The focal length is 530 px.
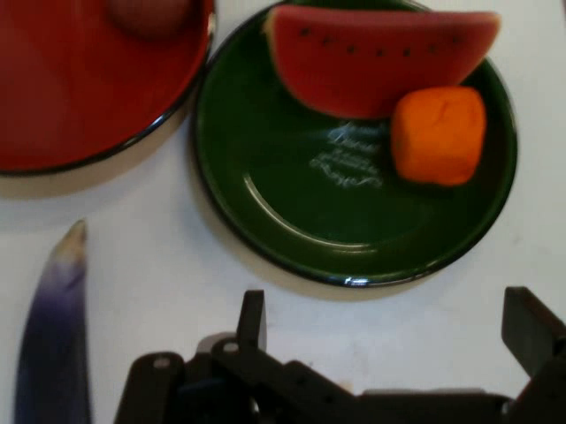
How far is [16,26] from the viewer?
41.2cm

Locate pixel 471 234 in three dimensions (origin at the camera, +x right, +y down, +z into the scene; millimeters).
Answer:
(124, 15, 355)

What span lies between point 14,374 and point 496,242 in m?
0.329

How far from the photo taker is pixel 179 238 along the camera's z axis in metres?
0.368

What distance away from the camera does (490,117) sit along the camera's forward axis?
1.266 feet

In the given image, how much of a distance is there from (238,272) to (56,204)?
134 millimetres

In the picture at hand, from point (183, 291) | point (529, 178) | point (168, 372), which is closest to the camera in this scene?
point (168, 372)

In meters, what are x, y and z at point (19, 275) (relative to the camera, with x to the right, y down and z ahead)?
(-0.173, 0.042, 0.354)

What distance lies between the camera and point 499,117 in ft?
1.248

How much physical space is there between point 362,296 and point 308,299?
0.120 feet

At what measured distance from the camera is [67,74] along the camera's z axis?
401mm

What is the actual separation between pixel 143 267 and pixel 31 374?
91 millimetres

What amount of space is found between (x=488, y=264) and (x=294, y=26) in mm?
208

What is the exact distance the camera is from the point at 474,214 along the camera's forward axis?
0.367 meters

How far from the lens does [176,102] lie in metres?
0.353

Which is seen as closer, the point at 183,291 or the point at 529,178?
the point at 183,291

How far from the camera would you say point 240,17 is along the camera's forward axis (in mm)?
429

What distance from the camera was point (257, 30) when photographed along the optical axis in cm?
38.7

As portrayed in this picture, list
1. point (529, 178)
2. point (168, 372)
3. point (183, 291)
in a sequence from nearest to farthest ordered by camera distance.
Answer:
point (168, 372), point (183, 291), point (529, 178)

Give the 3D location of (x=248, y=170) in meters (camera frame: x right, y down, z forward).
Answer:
(-0.026, -0.030, 0.385)

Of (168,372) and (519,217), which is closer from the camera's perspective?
(168,372)

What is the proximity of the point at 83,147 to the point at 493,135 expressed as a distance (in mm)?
290

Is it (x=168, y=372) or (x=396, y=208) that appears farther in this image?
(x=396, y=208)
